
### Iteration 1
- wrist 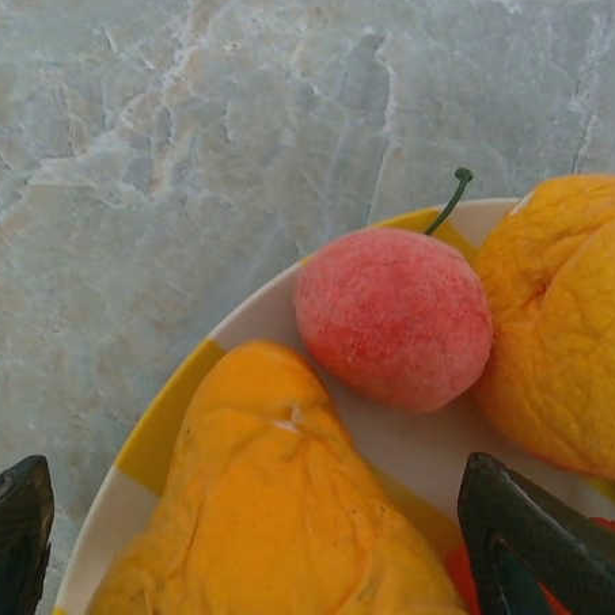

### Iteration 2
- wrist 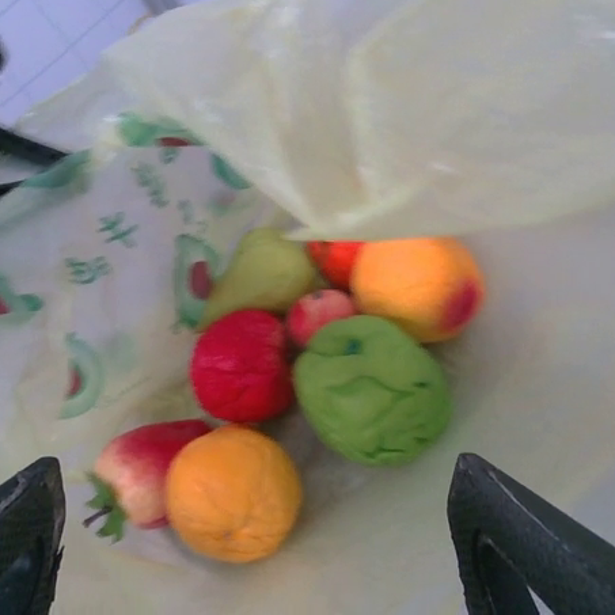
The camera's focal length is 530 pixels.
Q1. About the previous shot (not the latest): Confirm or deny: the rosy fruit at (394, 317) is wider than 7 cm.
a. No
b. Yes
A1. a. No

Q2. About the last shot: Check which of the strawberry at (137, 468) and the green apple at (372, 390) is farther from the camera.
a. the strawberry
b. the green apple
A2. a. the strawberry

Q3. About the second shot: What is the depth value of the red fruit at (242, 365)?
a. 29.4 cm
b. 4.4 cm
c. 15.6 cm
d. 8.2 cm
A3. a. 29.4 cm

